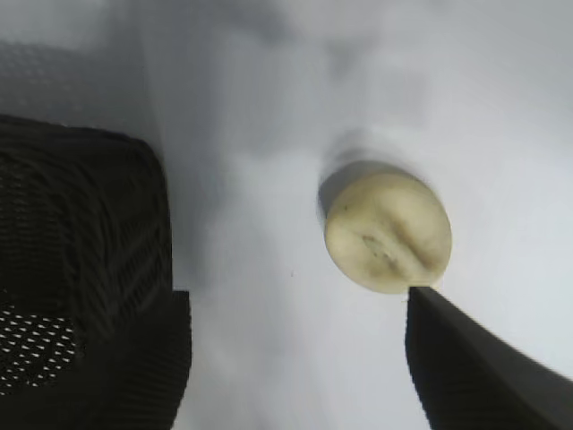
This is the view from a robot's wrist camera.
depth of pixel (385, 45):
23 cm.
depth of pixel (387, 262):
23 cm.
depth of pixel (319, 30):
23 cm.
depth of pixel (500, 307):
25 cm.
depth of pixel (394, 193):
23 cm.
depth of pixel (378, 47):
23 cm.
dist pixel (218, 224) to pixel (394, 193):
11 cm.
